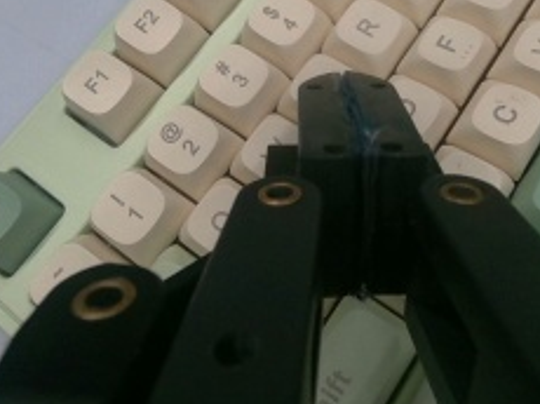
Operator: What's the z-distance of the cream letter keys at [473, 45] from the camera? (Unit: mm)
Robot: It's roughly 116 mm from the lens.
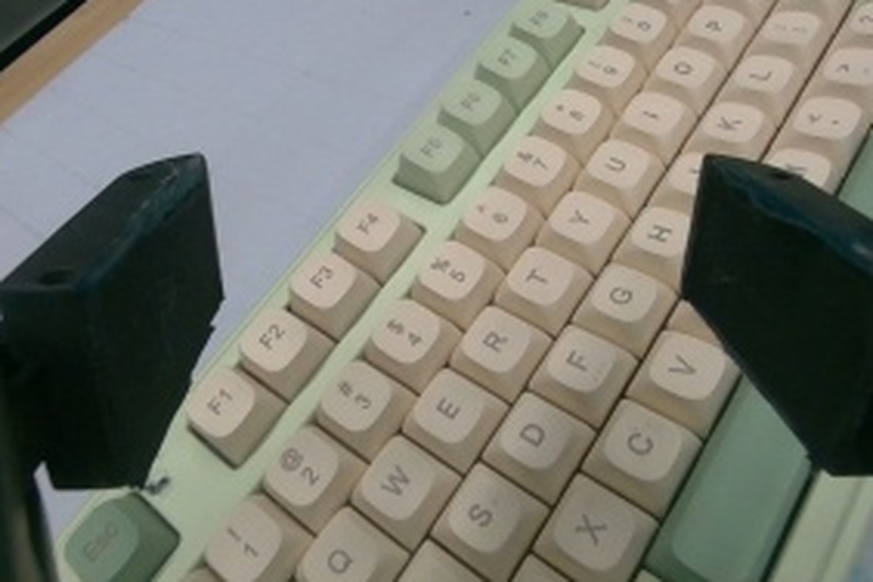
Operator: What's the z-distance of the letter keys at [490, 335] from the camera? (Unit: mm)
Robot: It's roughly 154 mm from the lens.
